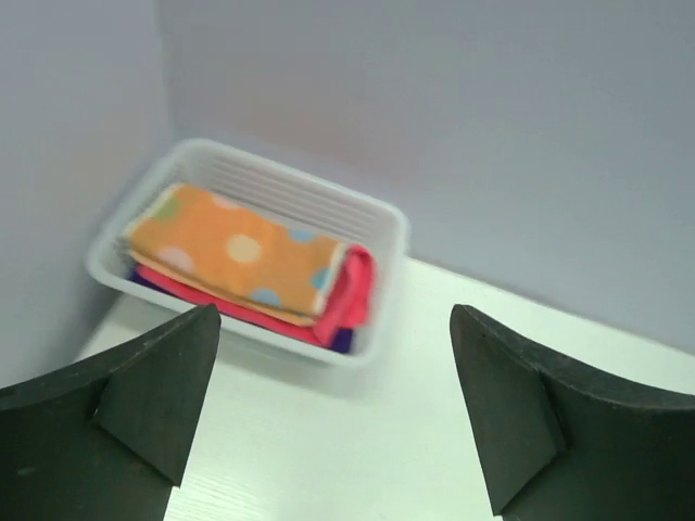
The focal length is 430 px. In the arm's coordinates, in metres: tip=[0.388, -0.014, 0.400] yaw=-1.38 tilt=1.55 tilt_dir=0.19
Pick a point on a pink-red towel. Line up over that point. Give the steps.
Pink-red towel: pixel (353, 288)
Where the gripper would land: (248, 499)
Gap right in the image ≈ 0.089 m
Gap up in the image ≈ 0.222 m
Image right, in the arm's axes = (cos(yaw), sin(yaw)) = (cos(-1.38), sin(-1.38)) = (0.190, -0.982)
Image up, in the arm's axes = (-sin(yaw), cos(yaw)) = (0.982, 0.190)
Move = gap right × image right + gap up × image up = 0.089 × (0.190, -0.982) + 0.222 × (0.982, 0.190) = (0.235, -0.045) m
Target = tip + move = (0.388, -0.014) + (0.235, -0.045) = (0.623, -0.059) m
Distance to move = √(0.235² + (-0.045)²) = 0.239 m
Lined up before the move (within 0.02 m)? 0.239 ≥ 0.02, so no
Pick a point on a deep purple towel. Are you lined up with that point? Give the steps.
Deep purple towel: pixel (340, 340)
Where the gripper would land: (248, 499)
Gap right in the image ≈ 0.078 m
Gap up in the image ≈ 0.159 m
Image right, in the arm's axes = (cos(yaw), sin(yaw)) = (cos(-1.38), sin(-1.38)) = (0.190, -0.982)
Image up, in the arm's axes = (-sin(yaw), cos(yaw)) = (0.982, 0.190)
Move = gap right × image right + gap up × image up = 0.078 × (0.190, -0.982) + 0.159 × (0.982, 0.190) = (0.171, -0.046) m
Target = tip + move = (0.388, -0.014) + (0.171, -0.046) = (0.559, -0.060) m
Distance to move = √(0.171² + (-0.046)²) = 0.177 m
Lined up (within 0.02 m)? 0.177 ≥ 0.02, so no
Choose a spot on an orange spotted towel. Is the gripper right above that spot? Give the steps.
Orange spotted towel: pixel (235, 255)
Where the gripper would land: (248, 499)
Gap right in the image ≈ -0.059 m
Gap up in the image ≈ 0.258 m
Image right, in the arm's axes = (cos(yaw), sin(yaw)) = (cos(-1.38), sin(-1.38)) = (0.190, -0.982)
Image up, in the arm's axes = (-sin(yaw), cos(yaw)) = (0.982, 0.190)
Move = gap right × image right + gap up × image up = -0.059 × (0.190, -0.982) + 0.258 × (0.982, 0.190) = (0.242, 0.107) m
Target = tip + move = (0.388, -0.014) + (0.242, 0.107) = (0.630, 0.093) m
Distance to move = √(0.242² + 0.107²) = 0.265 m
Lined up (within 0.02 m)? 0.265 ≥ 0.02, so no
